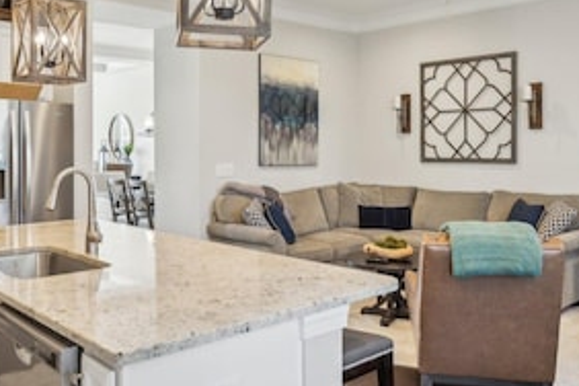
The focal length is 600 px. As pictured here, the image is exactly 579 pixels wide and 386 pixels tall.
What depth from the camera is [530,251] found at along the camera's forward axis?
302cm

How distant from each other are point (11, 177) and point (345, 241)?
2928 millimetres

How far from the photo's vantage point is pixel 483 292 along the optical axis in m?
3.14

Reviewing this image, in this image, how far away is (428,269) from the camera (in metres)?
3.18

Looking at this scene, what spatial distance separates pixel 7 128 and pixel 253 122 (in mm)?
2448

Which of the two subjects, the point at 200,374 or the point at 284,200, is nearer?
the point at 200,374

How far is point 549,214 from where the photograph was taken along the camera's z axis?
5195 mm

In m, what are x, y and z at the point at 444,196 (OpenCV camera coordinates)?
(1.60, 0.02, 6.24)

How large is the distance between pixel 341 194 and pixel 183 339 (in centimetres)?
536

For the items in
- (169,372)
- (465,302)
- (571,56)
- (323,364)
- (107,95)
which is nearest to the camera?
(169,372)

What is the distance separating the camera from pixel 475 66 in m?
6.12

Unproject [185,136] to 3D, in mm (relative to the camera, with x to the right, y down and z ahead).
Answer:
(-997, -552, 5732)

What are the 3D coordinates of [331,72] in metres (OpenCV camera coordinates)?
(0.49, -1.42, 6.98)

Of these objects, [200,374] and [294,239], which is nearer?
[200,374]

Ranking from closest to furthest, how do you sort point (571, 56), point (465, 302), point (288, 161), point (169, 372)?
point (169, 372), point (465, 302), point (571, 56), point (288, 161)

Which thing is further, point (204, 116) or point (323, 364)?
point (204, 116)

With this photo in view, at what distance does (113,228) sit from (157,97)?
289 cm

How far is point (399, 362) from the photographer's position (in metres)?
3.95

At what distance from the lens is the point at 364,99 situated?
7.24 m

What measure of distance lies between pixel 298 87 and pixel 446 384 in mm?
3875

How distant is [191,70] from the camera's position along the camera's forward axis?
18.5 ft

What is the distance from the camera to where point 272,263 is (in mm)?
2379

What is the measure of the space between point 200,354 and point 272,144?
15.8 ft
